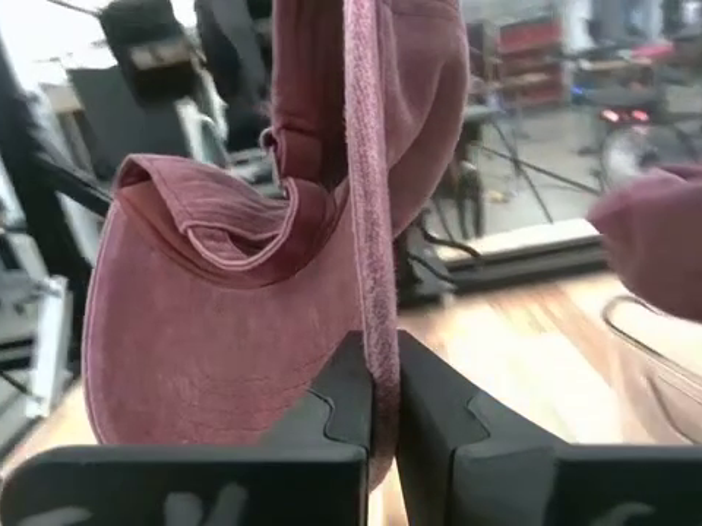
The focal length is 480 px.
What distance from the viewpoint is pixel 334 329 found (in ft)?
0.457

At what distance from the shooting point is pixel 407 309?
52.5 cm

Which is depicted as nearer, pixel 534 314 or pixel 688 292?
pixel 688 292

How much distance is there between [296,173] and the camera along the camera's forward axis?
15.1 centimetres

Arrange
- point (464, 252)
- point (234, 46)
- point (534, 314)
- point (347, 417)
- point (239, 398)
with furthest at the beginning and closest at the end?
point (464, 252)
point (534, 314)
point (234, 46)
point (239, 398)
point (347, 417)

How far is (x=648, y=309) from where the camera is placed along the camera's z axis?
256mm

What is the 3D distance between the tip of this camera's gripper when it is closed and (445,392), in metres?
0.036

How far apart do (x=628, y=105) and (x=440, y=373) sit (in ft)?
14.734

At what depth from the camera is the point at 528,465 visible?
0.042 meters

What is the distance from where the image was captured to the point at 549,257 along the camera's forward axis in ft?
1.833

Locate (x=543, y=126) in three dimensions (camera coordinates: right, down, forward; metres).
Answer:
(1.601, -1.141, 4.010)

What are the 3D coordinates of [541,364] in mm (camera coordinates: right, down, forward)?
(157, 84, 395)

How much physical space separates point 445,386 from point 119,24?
279mm

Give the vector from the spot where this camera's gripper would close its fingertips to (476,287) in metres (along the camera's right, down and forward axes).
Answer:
(0.135, 0.008, 0.432)

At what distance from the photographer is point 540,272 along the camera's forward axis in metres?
0.538

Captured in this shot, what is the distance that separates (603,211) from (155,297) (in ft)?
0.795

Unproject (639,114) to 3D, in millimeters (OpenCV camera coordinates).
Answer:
(2253, -1159, 3768)

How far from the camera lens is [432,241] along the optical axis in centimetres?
56.8

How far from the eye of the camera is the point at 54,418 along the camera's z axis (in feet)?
1.460

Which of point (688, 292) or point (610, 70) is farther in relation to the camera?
point (610, 70)

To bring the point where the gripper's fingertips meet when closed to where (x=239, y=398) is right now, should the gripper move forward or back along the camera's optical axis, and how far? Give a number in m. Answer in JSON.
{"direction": "forward", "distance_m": 0.038}

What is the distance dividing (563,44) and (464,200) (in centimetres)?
311.1

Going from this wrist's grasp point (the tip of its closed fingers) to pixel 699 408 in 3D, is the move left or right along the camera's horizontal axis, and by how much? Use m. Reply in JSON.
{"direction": "right", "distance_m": 0.136}

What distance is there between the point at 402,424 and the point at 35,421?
1.631 feet

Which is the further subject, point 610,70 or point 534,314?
point 610,70

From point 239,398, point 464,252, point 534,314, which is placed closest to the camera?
point 239,398

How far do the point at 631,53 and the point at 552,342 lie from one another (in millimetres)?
4184
